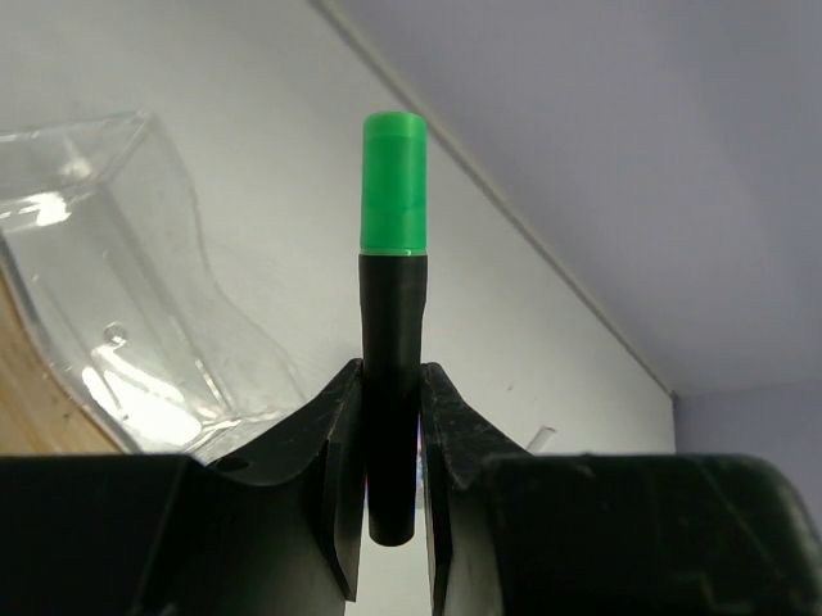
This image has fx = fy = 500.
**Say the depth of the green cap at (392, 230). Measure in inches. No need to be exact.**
4 in.

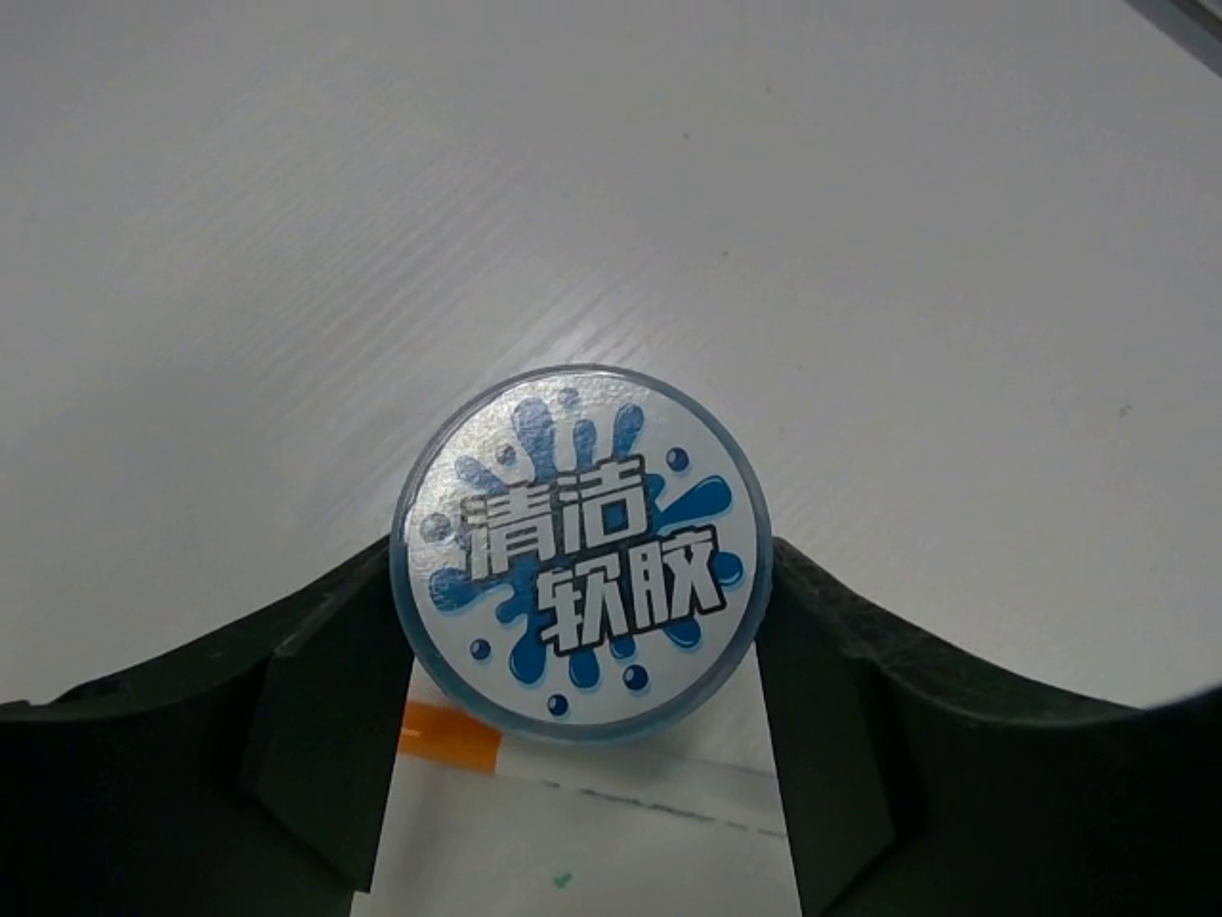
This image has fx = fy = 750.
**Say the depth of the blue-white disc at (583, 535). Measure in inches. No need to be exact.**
5 in.

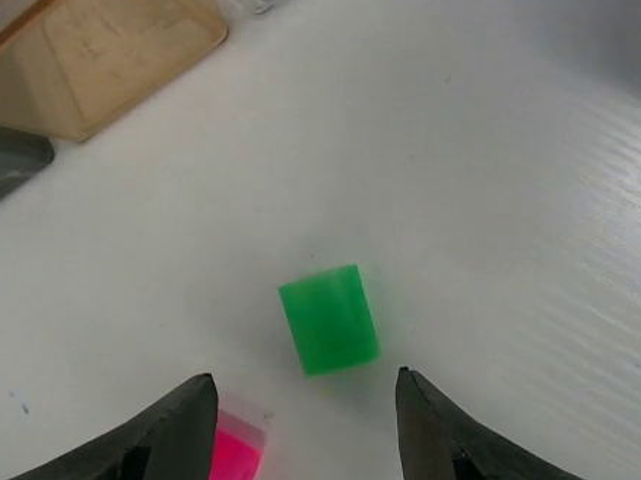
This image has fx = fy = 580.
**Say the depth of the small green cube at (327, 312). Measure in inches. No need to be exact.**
7 in.

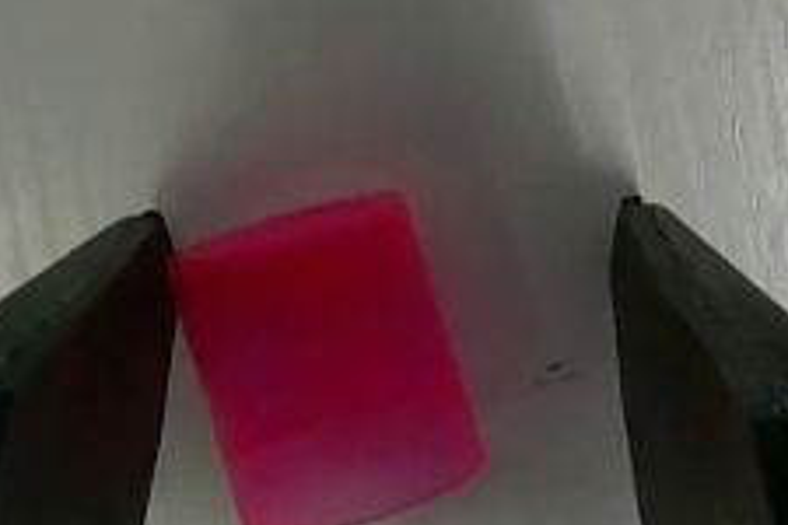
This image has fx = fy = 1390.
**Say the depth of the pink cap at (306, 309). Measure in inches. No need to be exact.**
6 in.

